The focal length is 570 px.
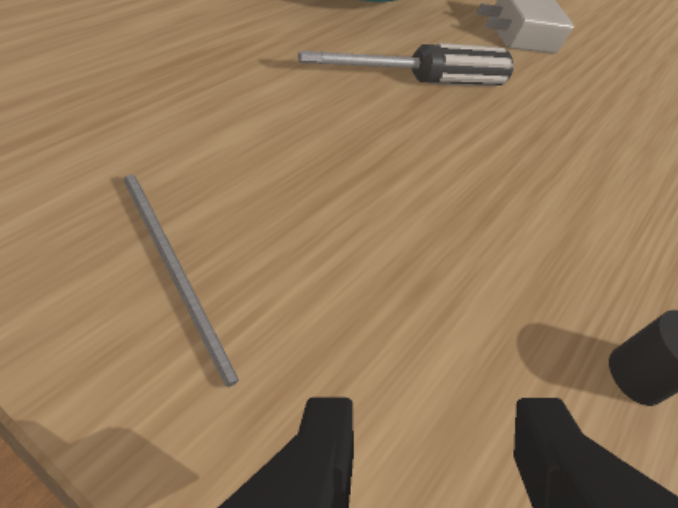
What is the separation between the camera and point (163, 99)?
226 millimetres

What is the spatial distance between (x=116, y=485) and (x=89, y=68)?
157mm

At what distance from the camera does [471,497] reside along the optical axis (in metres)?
0.164

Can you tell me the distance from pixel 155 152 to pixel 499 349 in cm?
14.1

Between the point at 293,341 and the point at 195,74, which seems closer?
the point at 293,341

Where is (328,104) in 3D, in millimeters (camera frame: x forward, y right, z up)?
(251, -5, 66)

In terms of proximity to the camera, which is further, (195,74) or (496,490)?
(195,74)

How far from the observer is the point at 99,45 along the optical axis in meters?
0.234

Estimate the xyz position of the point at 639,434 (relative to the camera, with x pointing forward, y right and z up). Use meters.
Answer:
(0.191, 0.103, -0.062)

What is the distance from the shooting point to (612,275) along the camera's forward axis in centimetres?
23.5

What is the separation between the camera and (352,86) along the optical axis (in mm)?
264

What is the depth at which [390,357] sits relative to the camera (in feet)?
0.604

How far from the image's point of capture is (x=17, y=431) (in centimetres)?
14.6

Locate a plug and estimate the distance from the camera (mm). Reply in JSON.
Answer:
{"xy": [527, 22], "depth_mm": 311}

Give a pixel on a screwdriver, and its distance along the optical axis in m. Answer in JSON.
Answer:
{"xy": [435, 63], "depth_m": 0.267}

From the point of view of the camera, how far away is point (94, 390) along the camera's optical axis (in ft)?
0.508

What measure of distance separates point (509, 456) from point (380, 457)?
0.138ft

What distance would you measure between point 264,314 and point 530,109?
19.3 centimetres

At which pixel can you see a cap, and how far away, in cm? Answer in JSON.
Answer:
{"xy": [665, 359], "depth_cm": 18.2}
